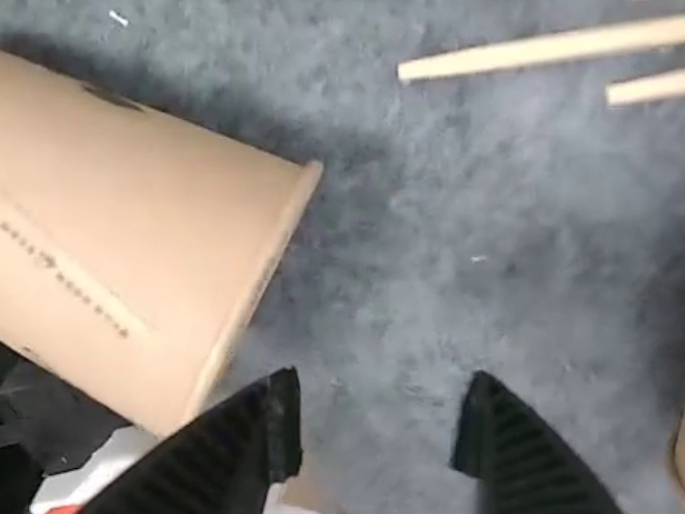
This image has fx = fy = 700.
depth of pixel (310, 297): 20.6 centimeters.
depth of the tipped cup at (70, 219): 14.1 centimeters.
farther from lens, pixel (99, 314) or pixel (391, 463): Pixel (391, 463).
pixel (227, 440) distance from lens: 11.2 centimeters.
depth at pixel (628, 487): 24.6 centimeters.
